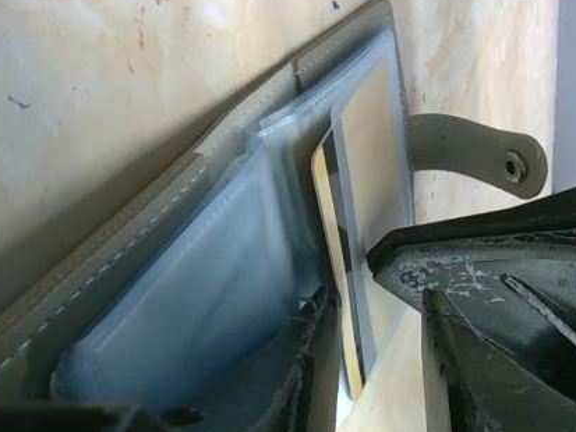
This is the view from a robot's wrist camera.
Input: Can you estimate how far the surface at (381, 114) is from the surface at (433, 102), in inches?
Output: 2.5
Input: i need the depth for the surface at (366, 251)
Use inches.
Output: 6.8
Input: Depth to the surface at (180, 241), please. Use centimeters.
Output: 11.0
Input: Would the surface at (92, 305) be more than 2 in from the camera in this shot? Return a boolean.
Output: true
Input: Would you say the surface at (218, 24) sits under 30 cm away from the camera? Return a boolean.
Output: true
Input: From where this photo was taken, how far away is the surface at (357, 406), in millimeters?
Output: 204
